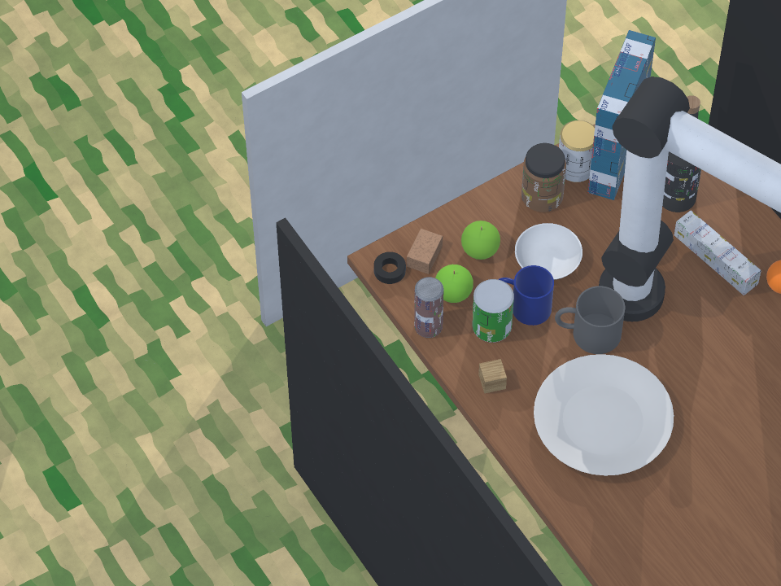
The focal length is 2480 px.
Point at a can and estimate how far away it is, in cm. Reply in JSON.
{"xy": [577, 149], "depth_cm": 474.1}
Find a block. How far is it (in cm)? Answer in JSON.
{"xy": [492, 376], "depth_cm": 454.6}
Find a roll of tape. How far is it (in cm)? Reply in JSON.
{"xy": [390, 275], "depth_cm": 469.3}
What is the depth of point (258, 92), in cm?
480.6
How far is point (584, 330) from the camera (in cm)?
457.1
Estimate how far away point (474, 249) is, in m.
4.688
